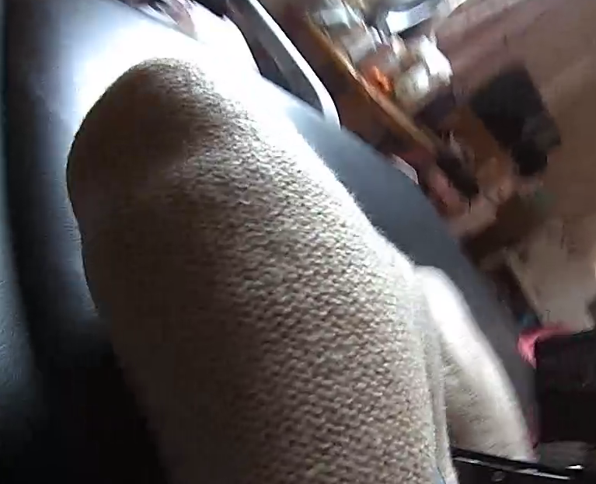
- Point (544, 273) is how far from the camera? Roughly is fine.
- About 3.0 m from the camera.
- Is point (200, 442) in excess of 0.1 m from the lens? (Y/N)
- N
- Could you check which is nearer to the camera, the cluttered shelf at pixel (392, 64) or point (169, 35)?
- It looks like point (169, 35) is nearer.
